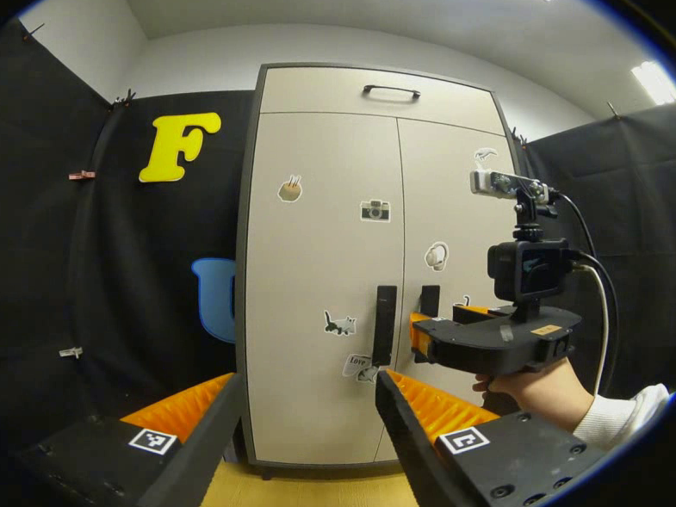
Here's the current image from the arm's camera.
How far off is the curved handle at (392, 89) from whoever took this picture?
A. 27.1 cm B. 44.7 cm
B. 44.7 cm
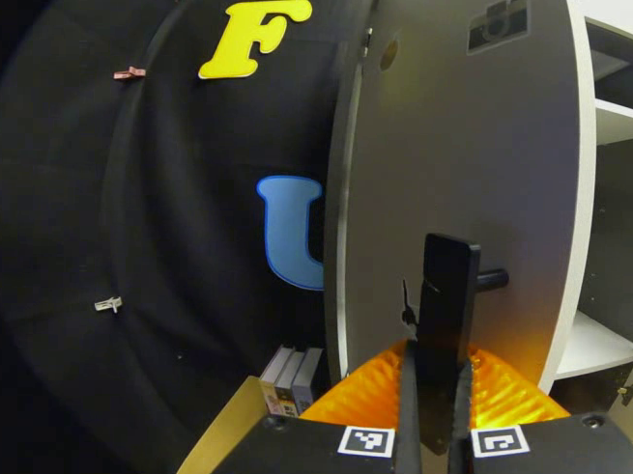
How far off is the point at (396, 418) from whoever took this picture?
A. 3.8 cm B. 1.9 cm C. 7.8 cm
C. 7.8 cm
